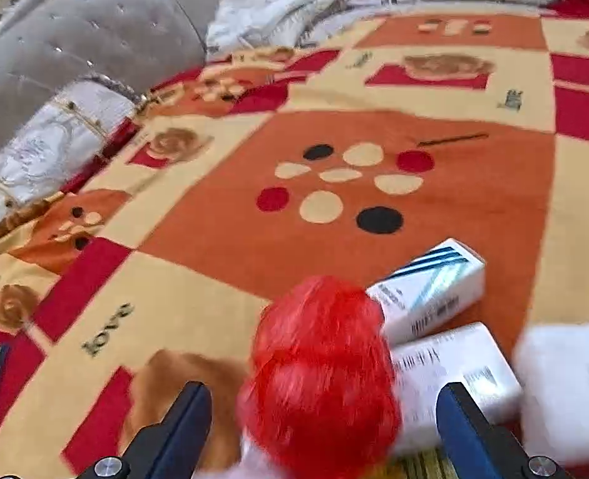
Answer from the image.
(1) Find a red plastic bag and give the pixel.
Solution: [325, 384]
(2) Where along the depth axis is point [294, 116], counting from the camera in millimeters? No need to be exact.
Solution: 452 mm
